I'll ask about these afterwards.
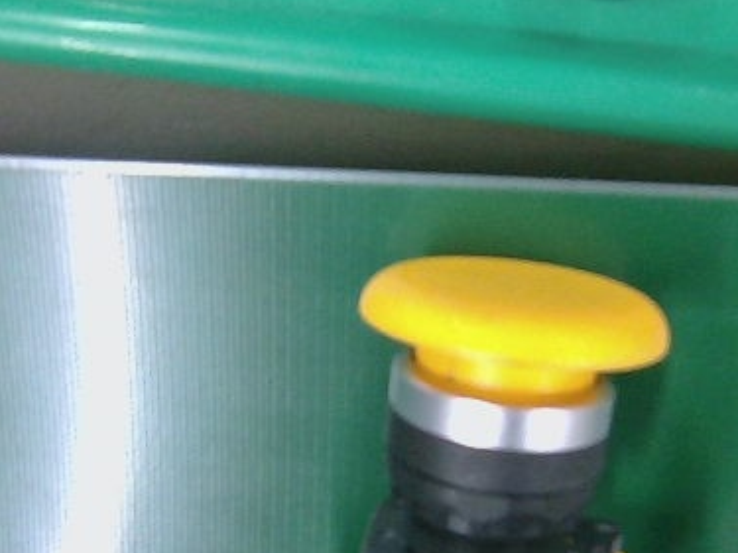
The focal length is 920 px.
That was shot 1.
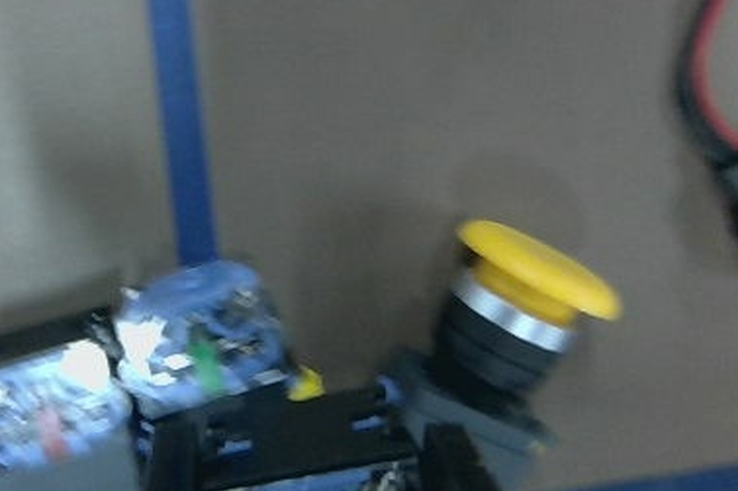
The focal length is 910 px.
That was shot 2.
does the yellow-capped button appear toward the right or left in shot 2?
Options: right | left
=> right
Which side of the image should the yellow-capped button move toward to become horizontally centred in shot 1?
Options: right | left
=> left
